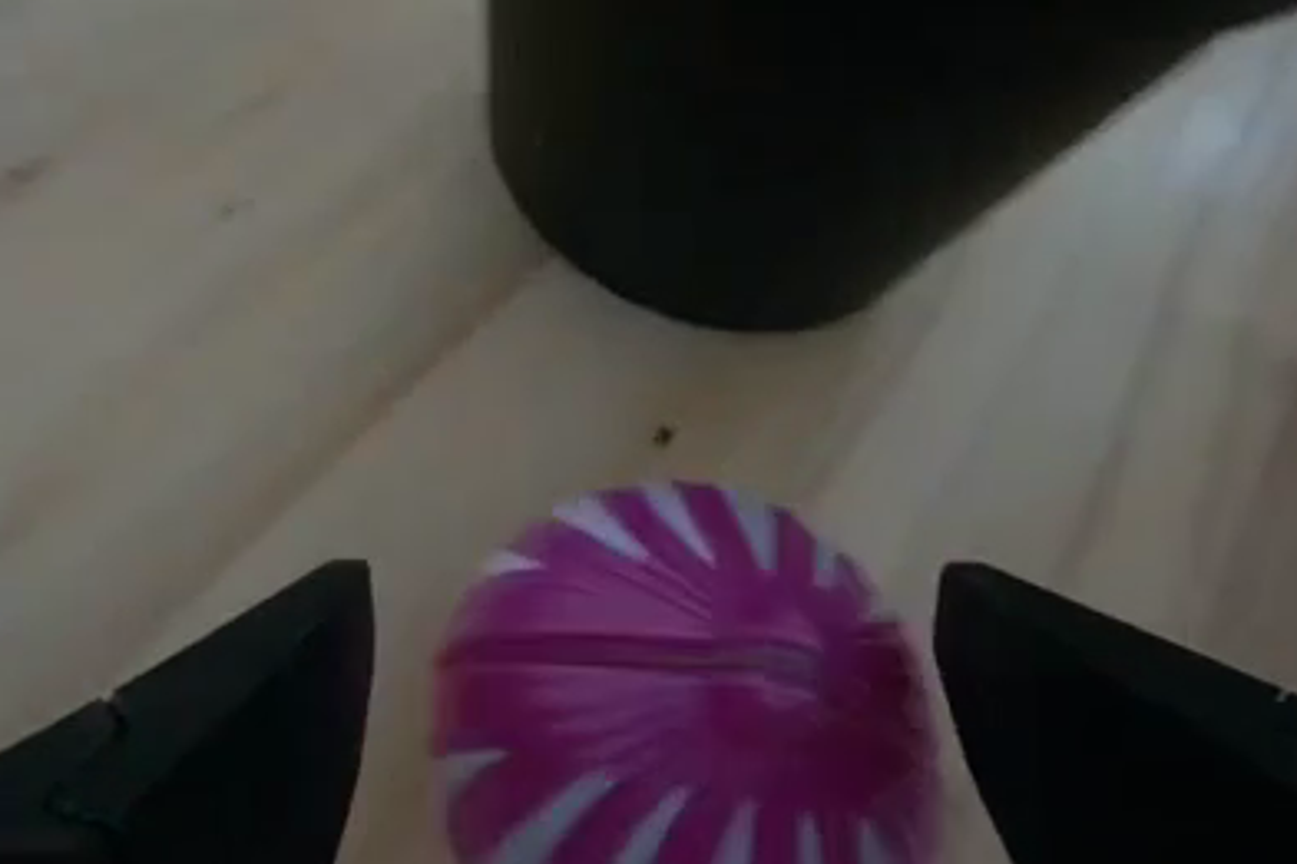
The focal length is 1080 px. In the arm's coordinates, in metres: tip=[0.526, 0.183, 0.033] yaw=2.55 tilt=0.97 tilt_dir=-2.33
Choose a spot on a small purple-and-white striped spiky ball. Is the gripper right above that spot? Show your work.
Small purple-and-white striped spiky ball: pixel (686, 739)
Where the gripper would land: (658, 620)
Gap right in the picture ≈ 0.000 m
Gap up in the picture ≈ -0.014 m
Picture right, in the arm's axes = (cos(yaw), sin(yaw)) = (cos(2.55), sin(2.55)) = (-0.830, 0.558)
Picture up, in the arm's axes = (-sin(yaw), cos(yaw)) = (-0.558, -0.830)
Move = gap right × picture right + gap up × picture up = 0.000 × (-0.830, 0.558) + (-0.014) × (-0.558, -0.830) = (0.008, 0.012) m
New position = tip + move = (0.526, 0.183) + (0.008, 0.012) = (0.534, 0.195) m
Distance to move = √(0.008² + 0.012²) = 0.014 m
Lined up (within 0.02 m)? 0.014 < 0.02, so yes
